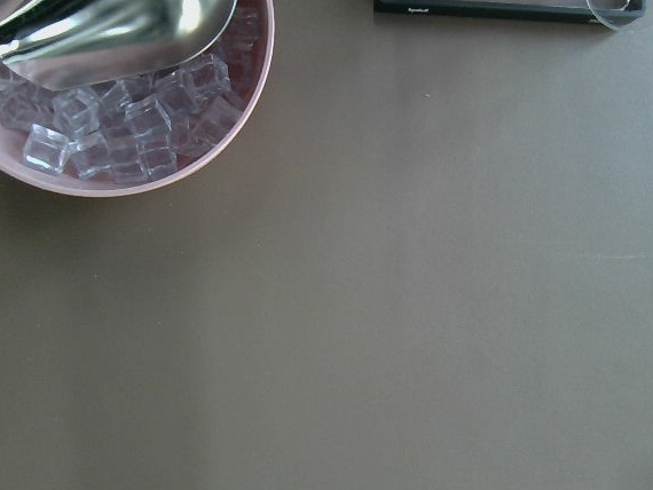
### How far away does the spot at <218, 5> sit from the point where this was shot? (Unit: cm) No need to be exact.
30

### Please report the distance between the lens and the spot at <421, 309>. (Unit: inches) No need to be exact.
16

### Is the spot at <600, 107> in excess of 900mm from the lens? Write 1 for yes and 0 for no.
0

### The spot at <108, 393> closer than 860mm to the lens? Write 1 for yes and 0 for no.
1

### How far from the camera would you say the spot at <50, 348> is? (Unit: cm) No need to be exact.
38

